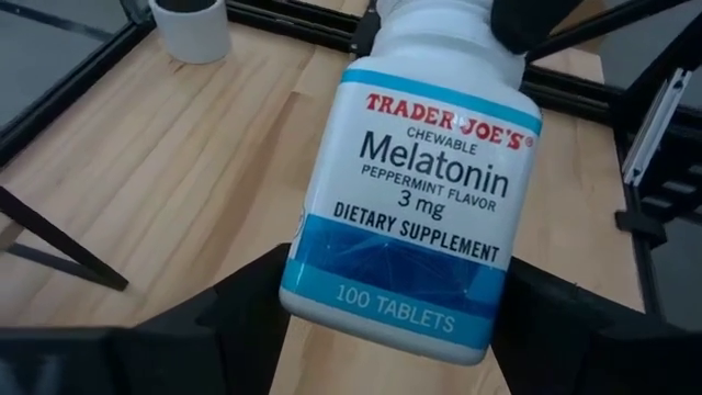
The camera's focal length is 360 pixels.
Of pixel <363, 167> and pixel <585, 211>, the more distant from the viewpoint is pixel <585, 211>.
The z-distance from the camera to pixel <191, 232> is 378 mm.
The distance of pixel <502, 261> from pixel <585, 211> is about 456 mm.
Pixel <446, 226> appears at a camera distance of 76 mm.
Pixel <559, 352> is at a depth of 67 mm.
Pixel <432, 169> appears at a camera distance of 76 mm.
